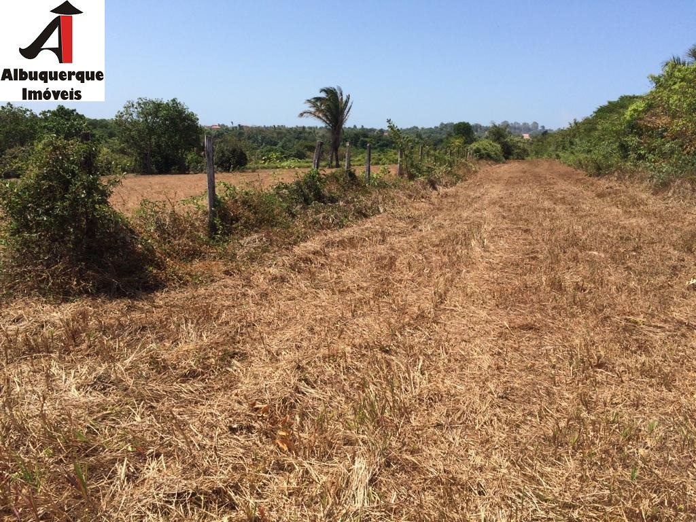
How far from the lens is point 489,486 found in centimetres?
188

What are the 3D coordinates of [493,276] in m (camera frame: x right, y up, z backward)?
(1.78, -0.20, -4.81)

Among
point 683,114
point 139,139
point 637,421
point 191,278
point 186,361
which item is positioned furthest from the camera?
point 139,139

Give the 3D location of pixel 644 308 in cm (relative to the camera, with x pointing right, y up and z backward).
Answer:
(288, -47, -381)

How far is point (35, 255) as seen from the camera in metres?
3.96

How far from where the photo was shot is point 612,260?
534 cm

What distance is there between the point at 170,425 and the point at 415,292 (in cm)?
279

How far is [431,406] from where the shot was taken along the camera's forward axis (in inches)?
97.7

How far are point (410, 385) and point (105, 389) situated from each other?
199 centimetres

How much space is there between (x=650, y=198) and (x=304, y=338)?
11229 mm

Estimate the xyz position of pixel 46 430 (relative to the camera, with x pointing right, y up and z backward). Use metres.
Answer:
(-1.59, -0.89, -2.07)

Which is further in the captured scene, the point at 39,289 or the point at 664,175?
the point at 664,175

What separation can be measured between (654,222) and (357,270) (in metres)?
6.51

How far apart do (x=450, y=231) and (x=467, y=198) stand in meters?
4.71

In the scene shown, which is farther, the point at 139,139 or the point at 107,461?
the point at 139,139

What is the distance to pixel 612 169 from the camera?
50.8 ft

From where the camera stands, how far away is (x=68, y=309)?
11.5 feet

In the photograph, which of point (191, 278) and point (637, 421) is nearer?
point (637, 421)

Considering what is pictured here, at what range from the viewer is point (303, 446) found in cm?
210

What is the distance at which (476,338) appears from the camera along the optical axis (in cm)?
332

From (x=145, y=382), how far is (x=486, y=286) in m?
3.50

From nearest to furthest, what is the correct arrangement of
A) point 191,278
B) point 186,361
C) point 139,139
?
point 186,361 → point 191,278 → point 139,139

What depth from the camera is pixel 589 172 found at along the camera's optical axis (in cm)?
1739
